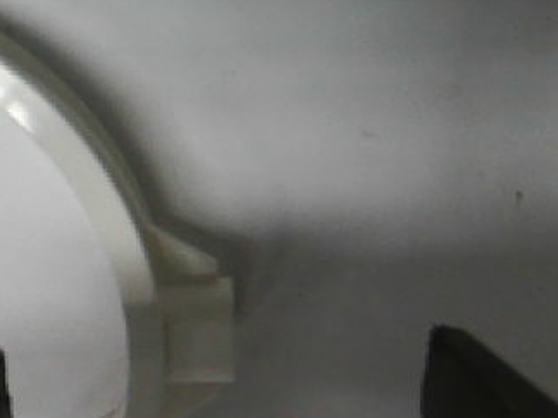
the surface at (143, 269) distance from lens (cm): 14
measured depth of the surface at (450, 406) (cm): 11
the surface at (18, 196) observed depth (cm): 15
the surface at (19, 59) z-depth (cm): 14
